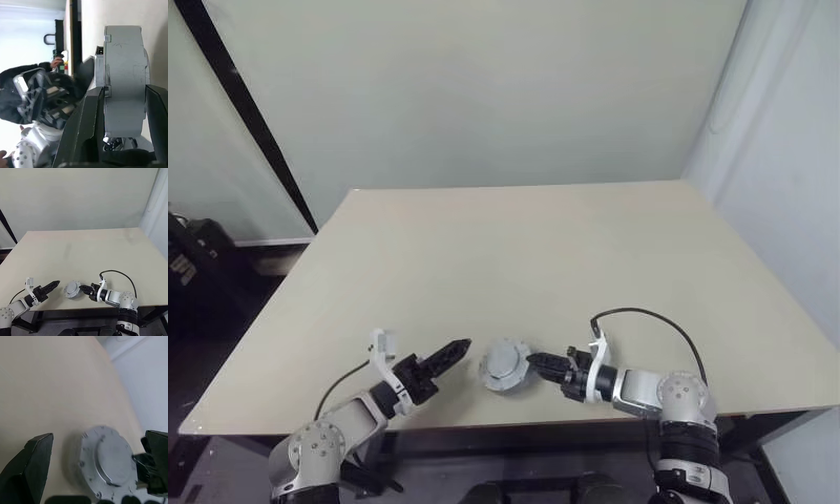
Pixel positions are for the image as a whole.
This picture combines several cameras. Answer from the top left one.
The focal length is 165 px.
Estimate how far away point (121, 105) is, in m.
0.10
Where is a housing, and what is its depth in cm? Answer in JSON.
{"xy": [123, 77], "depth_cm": 9.5}
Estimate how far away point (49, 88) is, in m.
0.20
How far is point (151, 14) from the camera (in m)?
0.18
